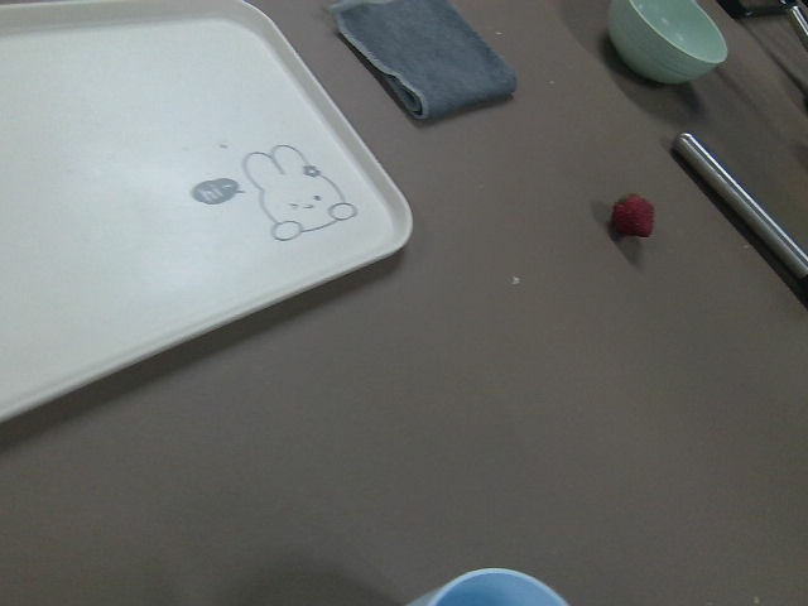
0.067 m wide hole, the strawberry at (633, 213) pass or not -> Yep.
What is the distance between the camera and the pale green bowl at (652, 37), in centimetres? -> 56.1 cm.
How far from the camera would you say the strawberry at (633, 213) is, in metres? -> 0.450 m.
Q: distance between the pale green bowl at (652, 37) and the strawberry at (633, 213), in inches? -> 8.9 in.
